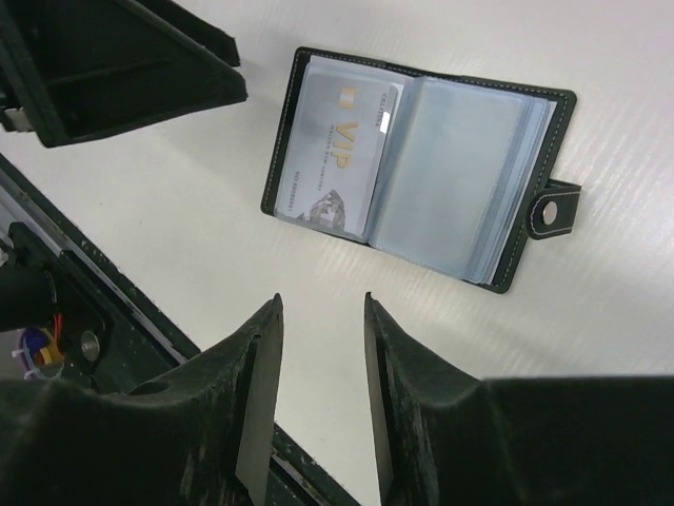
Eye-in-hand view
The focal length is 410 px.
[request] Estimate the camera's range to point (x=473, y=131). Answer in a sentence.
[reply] It's 0.213 metres away.
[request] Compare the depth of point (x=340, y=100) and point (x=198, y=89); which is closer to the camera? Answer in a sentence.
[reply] That would be point (x=198, y=89).
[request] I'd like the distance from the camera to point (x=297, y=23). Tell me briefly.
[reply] Maybe 0.267 metres.
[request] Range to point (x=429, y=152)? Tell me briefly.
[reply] Around 0.224 metres.
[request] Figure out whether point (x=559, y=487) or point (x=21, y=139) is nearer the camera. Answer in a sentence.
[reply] The nearer one is point (x=559, y=487).
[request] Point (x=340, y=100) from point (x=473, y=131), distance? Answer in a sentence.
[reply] It's about 0.083 metres.
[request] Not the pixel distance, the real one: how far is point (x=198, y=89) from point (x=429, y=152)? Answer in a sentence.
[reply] It comes to 0.120 metres.
